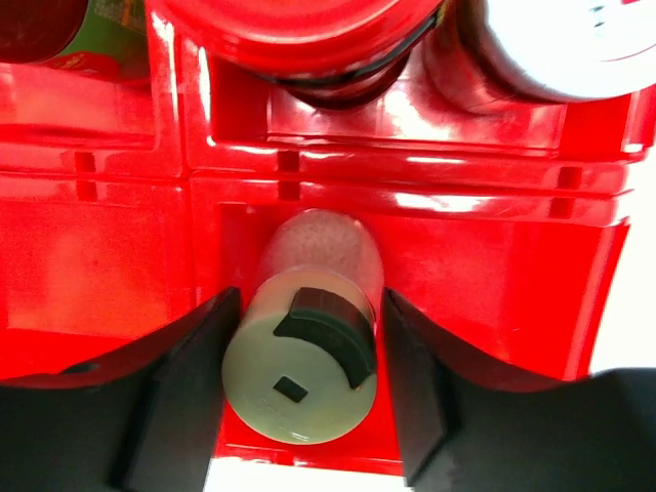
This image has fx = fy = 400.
real distance pixel column 187, row 289 to pixel column 154, row 271: 4 inches.
farther target (pixel column 146, row 458, pixel column 154, row 271): Pixel column 154, row 271.
pixel column 306, row 438 ↔ pixel column 75, row 416 distance: 3 inches.
